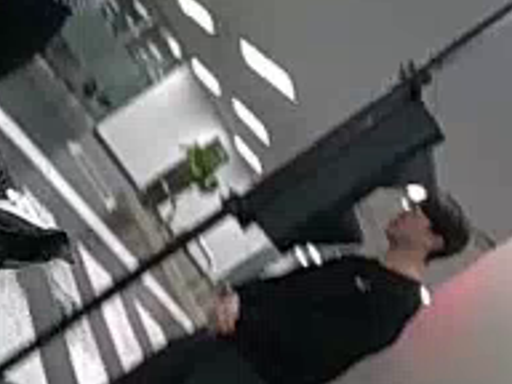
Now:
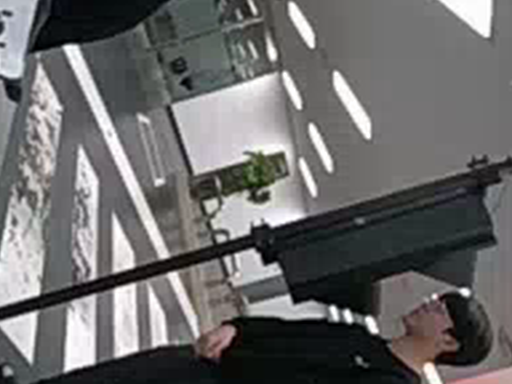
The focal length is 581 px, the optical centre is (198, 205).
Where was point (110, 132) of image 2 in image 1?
[48, 169]
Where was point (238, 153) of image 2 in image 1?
[174, 149]
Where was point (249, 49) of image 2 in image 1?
[151, 51]
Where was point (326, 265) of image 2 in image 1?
[302, 206]
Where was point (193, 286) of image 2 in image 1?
[176, 291]
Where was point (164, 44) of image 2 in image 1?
[69, 72]
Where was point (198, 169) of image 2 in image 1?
[141, 178]
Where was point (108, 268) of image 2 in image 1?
[90, 296]
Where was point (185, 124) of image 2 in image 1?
[115, 140]
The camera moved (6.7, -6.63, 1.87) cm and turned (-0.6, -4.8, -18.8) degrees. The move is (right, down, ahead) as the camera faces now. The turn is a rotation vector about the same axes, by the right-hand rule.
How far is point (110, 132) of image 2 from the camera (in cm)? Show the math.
In image 1: (48, 169)
Lens distortion: small
Corrected for the turn = (48, 169) rotated by (0.6, 4.8, 18.8) degrees = (118, 126)
Disparity in x = 118 - 110 = 8 px, too small to triangulate
Estimated depth ≈ 572.9 cm
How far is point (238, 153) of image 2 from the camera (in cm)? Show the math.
In image 1: (174, 149)
Lens distortion: small
Corrected for the turn = (174, 149) rotated by (0.6, 4.8, 18.8) degrees = (242, 146)
Disparity in y = 146 - 153 = -7 px, too small to triangulate
Estimated depth ≈ 812.9 cm
